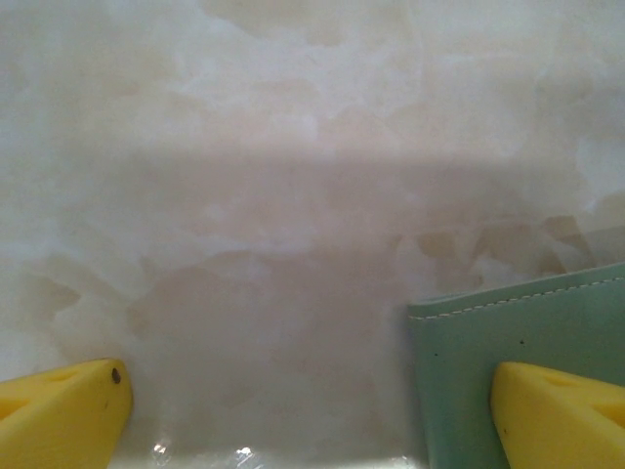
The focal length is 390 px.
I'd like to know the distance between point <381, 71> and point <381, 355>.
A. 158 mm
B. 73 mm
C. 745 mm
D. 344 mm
B

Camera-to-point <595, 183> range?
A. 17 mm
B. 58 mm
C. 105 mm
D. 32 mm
C

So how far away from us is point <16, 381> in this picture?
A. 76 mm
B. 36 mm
A

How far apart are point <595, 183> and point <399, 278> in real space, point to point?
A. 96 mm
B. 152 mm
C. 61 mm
C

